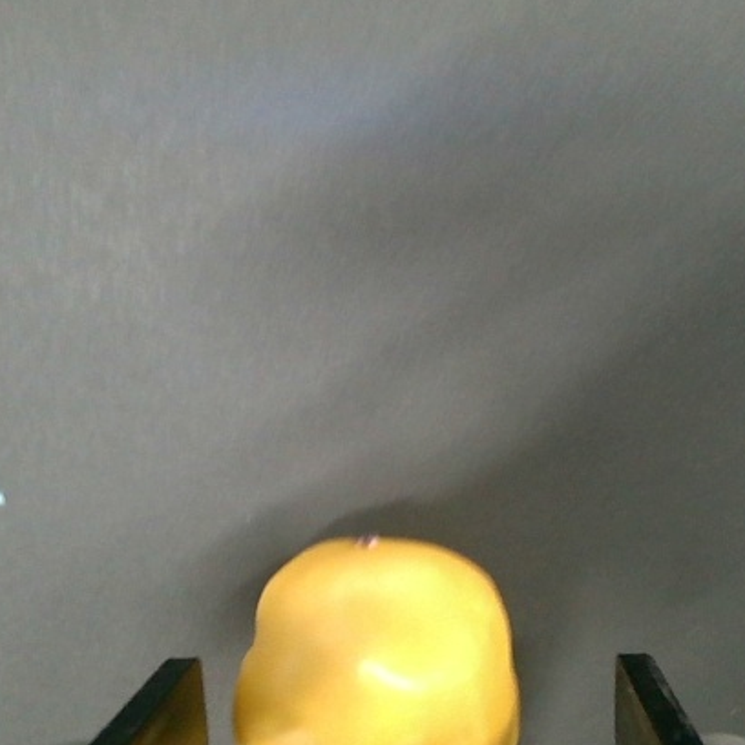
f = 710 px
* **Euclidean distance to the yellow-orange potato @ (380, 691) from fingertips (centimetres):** 2.9
